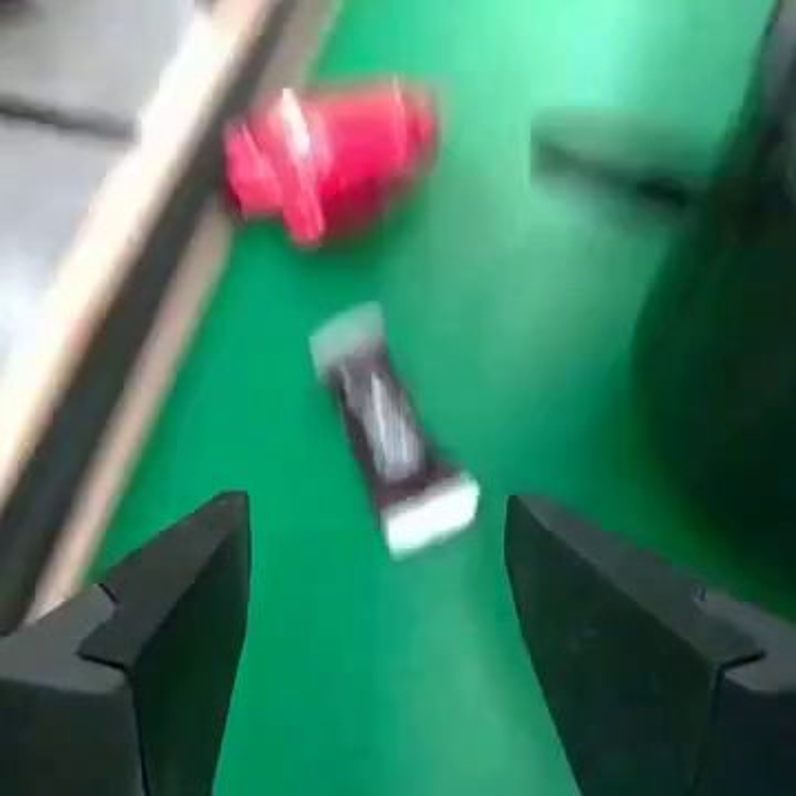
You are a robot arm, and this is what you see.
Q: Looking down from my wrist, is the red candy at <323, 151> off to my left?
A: yes
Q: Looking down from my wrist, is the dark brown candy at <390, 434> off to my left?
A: no
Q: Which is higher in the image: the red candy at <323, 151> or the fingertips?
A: the red candy at <323, 151>
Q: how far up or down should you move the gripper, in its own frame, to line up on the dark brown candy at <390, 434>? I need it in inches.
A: 1.5 in down
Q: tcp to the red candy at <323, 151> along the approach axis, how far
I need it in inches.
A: 8.2 in
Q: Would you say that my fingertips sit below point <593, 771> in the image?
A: no
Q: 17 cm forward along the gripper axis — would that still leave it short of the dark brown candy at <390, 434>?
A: no
